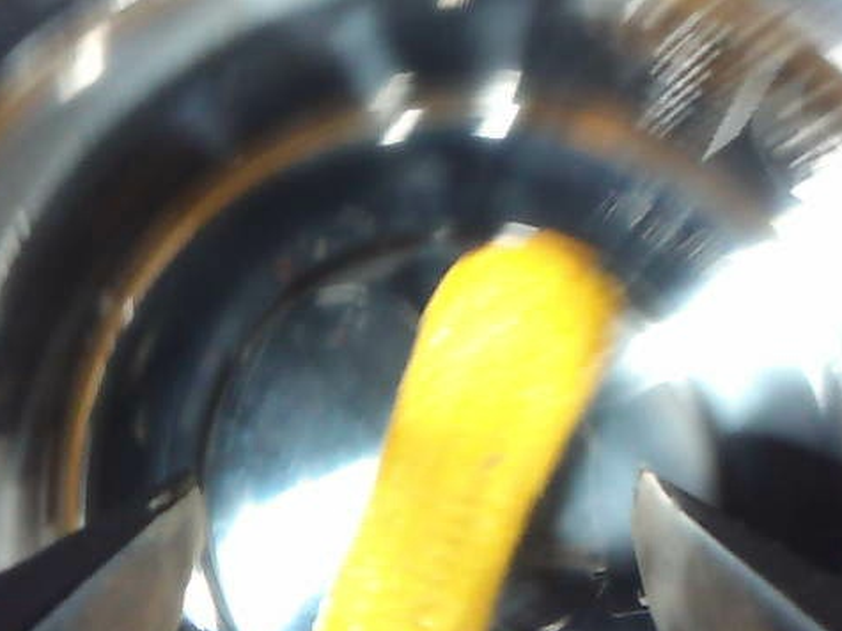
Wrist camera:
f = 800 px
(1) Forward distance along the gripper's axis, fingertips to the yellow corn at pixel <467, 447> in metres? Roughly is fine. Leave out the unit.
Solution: 0.02
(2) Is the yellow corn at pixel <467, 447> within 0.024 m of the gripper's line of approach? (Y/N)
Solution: Y
